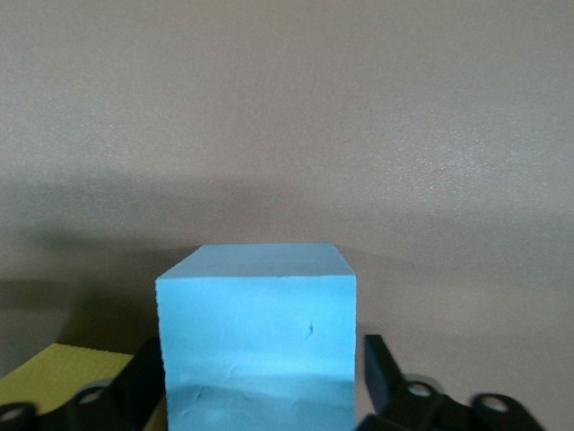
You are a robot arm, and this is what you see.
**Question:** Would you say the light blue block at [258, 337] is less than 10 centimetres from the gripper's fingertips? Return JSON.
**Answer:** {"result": true}

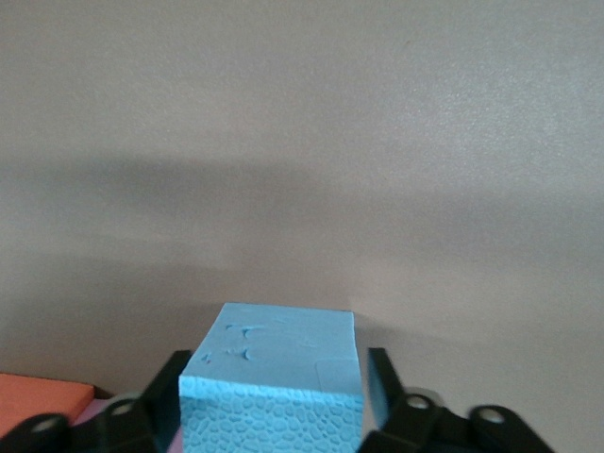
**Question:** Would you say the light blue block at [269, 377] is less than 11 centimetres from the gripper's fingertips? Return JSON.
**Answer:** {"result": true}

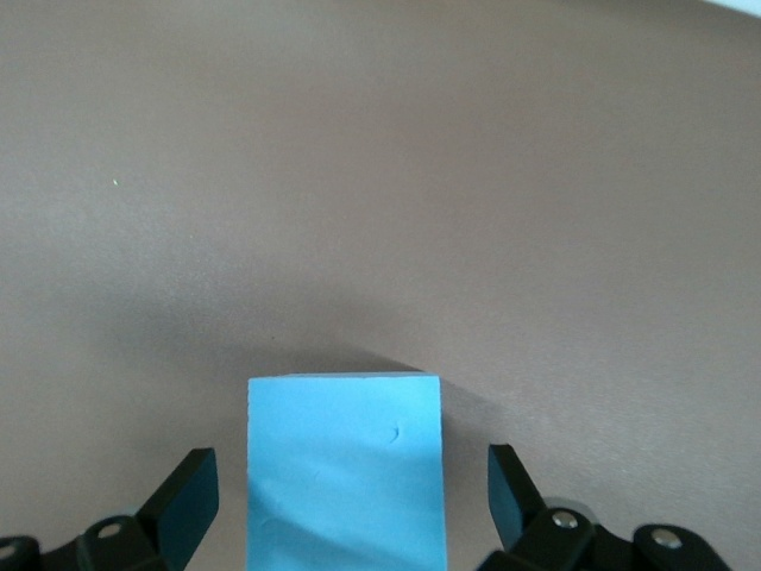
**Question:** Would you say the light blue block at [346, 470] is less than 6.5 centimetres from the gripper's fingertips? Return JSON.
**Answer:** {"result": true}

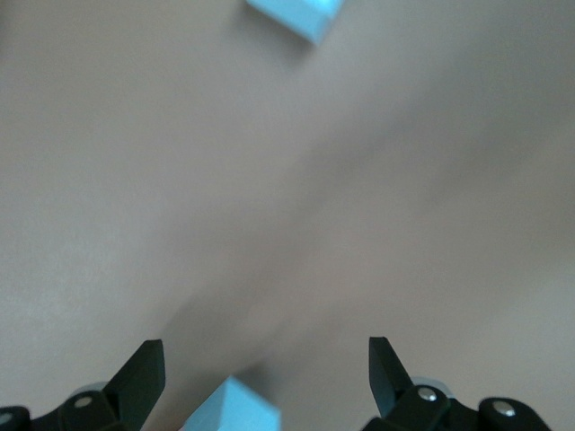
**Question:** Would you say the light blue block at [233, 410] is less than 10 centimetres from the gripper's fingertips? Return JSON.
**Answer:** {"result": false}

